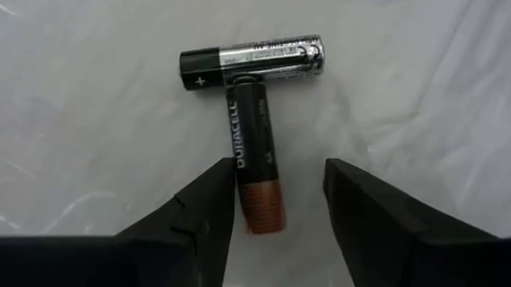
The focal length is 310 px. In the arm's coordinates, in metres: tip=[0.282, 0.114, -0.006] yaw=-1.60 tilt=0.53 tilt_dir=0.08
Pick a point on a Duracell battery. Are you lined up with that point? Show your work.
Duracell battery: pixel (261, 199)
Where the gripper would land: (278, 171)
Offset right in the picture ≈ -0.006 m
Offset up in the picture ≈ -0.008 m
Picture right, in the arm's axes = (cos(yaw), sin(yaw)) = (cos(-1.60), sin(-1.60)) = (-0.029, -1.000)
Picture up, in the arm's axes = (-sin(yaw), cos(yaw)) = (1.000, -0.029)
Move = offset right × picture right + offset up × picture up = -0.006 × (-0.029, -1.000) + (-0.008) × (1.000, -0.029) = (-0.008, 0.006) m
Goal = tip + move = (0.282, 0.114) + (-0.008, 0.006) = (0.274, 0.120) m
Length of the move = √((-0.008)² + 0.006²) = 0.010 m
Lined up (within 0.02 m)? 0.010 < 0.02, so yes
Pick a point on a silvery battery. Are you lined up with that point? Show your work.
Silvery battery: pixel (287, 57)
Where the gripper would land: (278, 171)
Offset right in the picture ≈ 0.004 m
Offset up in the picture ≈ 0.038 m
Picture right, in the arm's axes = (cos(yaw), sin(yaw)) = (cos(-1.60), sin(-1.60)) = (-0.029, -1.000)
Picture up, in the arm's axes = (-sin(yaw), cos(yaw)) = (1.000, -0.029)
Move = offset right × picture right + offset up × picture up = 0.004 × (-0.029, -1.000) + 0.038 × (1.000, -0.029) = (0.038, -0.005) m
Goal = tip + move = (0.282, 0.114) + (0.038, -0.005) = (0.320, 0.109) m
Length of the move = √(0.038² + (-0.005)²) = 0.038 m
Lined up (within 0.02 m)? 0.038 ≥ 0.02, so no
